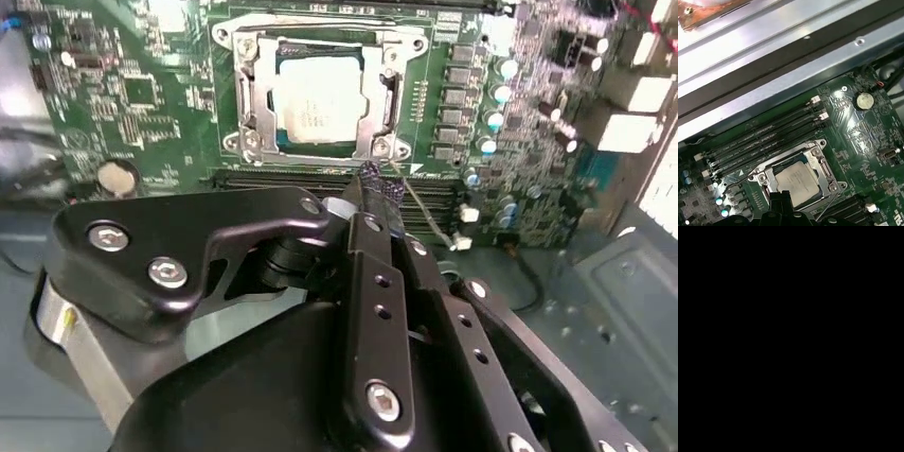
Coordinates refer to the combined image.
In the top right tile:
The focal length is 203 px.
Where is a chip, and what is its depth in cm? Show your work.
Pixel: (798, 178)
Opposite edges: (787, 167), (807, 200)
Span in the image = √((807 - 787)² + (200 - 167)²) = 39 px
Actual span ≈ 4.4 cm
Distance = focal length · actual span / span in the image = 203 · 4.4 / 39 = 22.9 cm
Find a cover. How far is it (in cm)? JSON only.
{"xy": [769, 180], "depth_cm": 23.3}
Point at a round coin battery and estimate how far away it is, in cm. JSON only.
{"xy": [865, 100], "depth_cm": 23.5}
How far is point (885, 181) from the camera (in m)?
0.236
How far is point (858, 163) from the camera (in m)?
0.239
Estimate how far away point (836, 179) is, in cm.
23.8
